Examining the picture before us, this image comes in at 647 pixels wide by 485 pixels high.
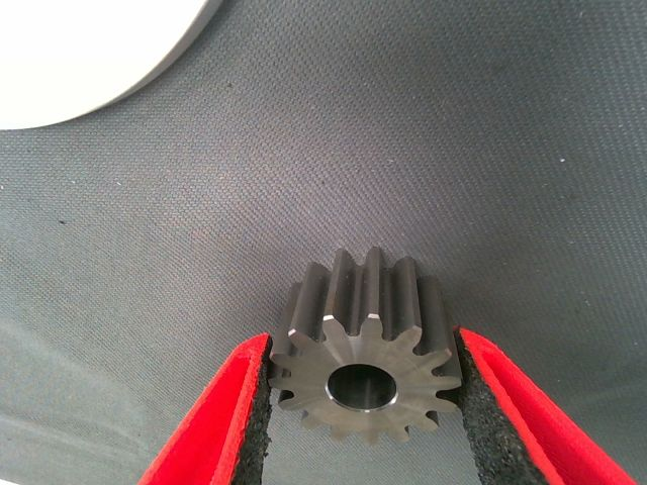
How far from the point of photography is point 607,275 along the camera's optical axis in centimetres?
9.1

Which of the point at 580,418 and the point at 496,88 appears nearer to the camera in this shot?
the point at 496,88

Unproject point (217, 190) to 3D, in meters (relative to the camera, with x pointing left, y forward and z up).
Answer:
(0.025, 0.091, 0.014)

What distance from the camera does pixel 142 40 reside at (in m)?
0.070

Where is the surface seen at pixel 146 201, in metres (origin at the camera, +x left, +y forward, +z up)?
(0.044, 0.094, 0.012)

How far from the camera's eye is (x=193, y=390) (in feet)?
0.429

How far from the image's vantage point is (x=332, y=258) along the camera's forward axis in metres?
0.097

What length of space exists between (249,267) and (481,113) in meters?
0.065

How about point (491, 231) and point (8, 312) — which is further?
point (8, 312)

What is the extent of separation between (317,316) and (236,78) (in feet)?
0.170

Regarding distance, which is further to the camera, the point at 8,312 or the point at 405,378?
the point at 8,312

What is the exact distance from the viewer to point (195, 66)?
0.077 m

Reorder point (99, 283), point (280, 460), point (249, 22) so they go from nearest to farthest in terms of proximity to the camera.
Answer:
point (249, 22) < point (99, 283) < point (280, 460)

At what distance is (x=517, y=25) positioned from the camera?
68 millimetres

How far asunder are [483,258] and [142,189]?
0.083 m

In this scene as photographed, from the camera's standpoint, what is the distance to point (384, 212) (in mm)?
89

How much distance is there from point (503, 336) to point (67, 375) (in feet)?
0.465

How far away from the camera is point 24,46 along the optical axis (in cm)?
7.2

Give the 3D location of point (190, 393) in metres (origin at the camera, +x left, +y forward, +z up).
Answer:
(0.046, 0.132, -0.049)

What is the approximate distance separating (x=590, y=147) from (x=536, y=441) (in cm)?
5.7

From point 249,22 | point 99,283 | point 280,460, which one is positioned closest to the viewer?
point 249,22

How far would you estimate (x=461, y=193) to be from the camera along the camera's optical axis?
0.085m

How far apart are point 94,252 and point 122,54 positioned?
5.5cm
